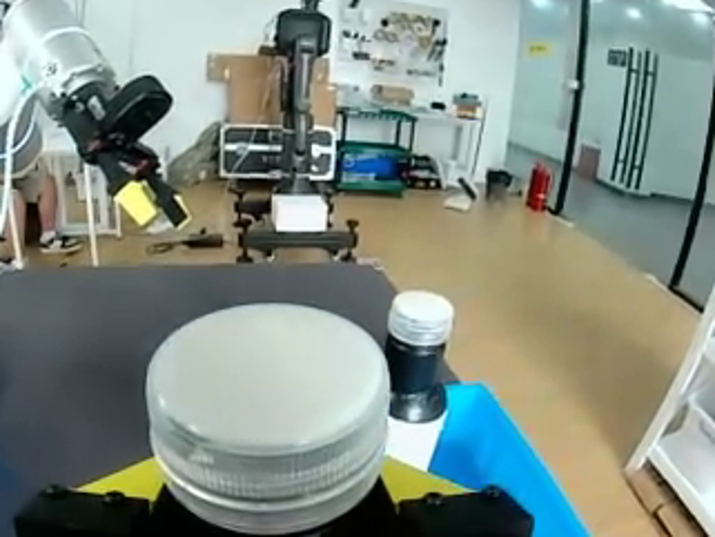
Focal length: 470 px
Operator: In the picture, would the bottle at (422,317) be moved right or left to get to the cap at (268,395)?
1) left
2) right
Robot: 1
Operator: Is the cap at (268,395) less wide than 2 centimeters?
1) No
2) Yes
Robot: 1
Operator: What is the depth of the bottle relative to the cap at (268,395), as seen from the camera: closer or farther?
1) closer
2) farther
Robot: 2
